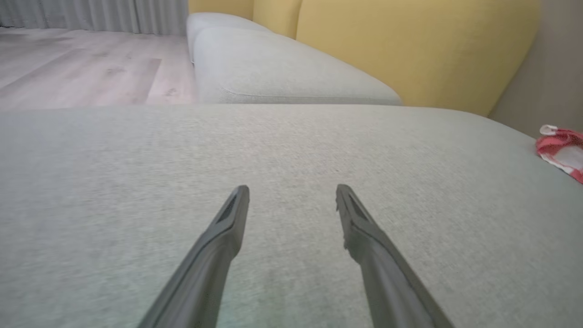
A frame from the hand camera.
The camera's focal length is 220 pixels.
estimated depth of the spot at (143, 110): 254 mm
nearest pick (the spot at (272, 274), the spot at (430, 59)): the spot at (272, 274)
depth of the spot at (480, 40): 539 mm
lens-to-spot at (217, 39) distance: 872 mm
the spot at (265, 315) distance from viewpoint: 100 mm
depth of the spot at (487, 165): 249 mm
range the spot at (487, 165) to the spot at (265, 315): 290 mm
